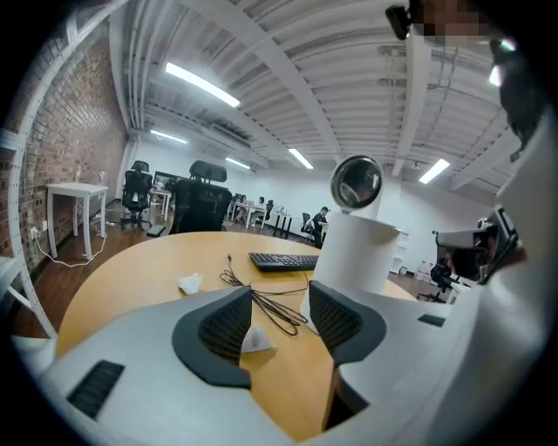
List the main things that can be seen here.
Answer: Table, keyboard, cable, office chairs, desks, brick wall, ceiling lights, gripper fingers
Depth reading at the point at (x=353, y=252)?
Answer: 17 centimetres
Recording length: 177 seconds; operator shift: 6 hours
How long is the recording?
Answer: The recording is 177 seconds long.
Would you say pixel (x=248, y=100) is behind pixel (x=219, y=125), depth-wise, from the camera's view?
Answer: No
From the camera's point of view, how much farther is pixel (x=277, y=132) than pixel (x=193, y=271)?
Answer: 279 centimetres
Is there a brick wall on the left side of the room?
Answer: Yes, a brick wall runs along the left side.
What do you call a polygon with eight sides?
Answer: An octagon
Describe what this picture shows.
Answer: A wide-angle view from a gripper shows a wooden table with a keyboard, a dark cable and small white items, in a large office with chairs, desks and bright ceiling lights.
